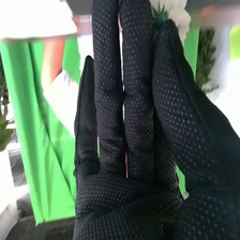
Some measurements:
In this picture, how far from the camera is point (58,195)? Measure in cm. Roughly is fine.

Around 147 centimetres.

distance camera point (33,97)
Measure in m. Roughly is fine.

Around 1.25 metres.

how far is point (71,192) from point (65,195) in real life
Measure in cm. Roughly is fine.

Around 7 centimetres.

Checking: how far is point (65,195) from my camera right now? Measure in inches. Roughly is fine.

Around 59 inches.

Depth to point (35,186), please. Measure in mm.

Around 1410 millimetres.

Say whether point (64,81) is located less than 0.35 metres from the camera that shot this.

Nope.

